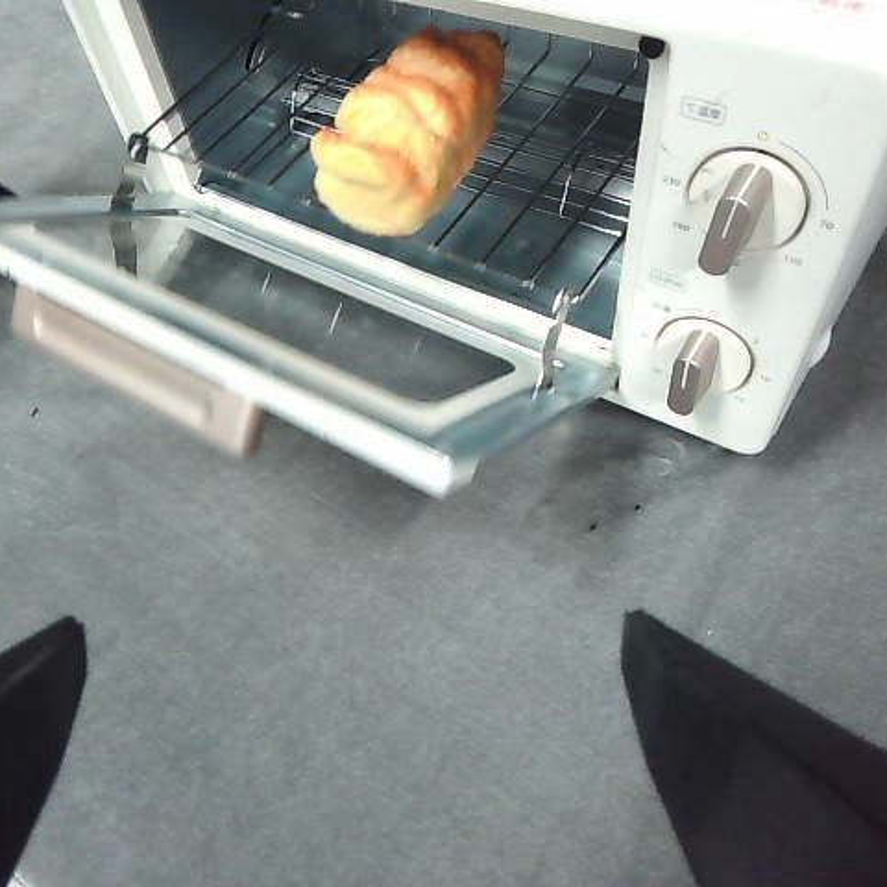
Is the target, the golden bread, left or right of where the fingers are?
right
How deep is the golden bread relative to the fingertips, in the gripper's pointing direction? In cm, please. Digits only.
27.9
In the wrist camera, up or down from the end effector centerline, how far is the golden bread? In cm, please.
6.8 up
